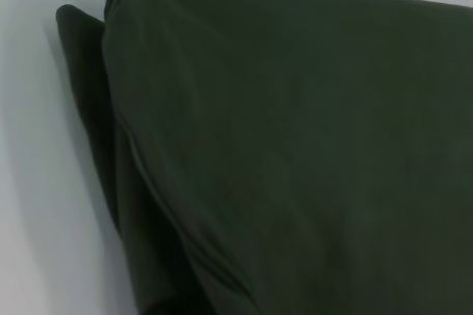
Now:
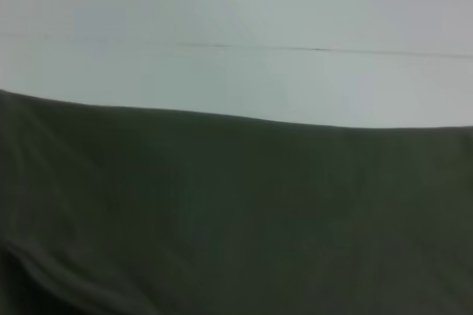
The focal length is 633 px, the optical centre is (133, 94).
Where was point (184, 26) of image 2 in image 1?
out of view
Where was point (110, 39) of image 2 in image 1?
out of view
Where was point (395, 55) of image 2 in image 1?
out of view
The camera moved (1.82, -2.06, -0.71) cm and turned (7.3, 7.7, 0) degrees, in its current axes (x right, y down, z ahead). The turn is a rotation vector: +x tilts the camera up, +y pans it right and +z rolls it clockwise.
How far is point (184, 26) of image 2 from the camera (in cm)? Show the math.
Same point in image 1: out of view, so can't triangulate
Depth ≈ 49.3 cm
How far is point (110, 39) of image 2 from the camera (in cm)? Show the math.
Same point in image 1: out of view, so can't triangulate
Depth ≈ 43.7 cm
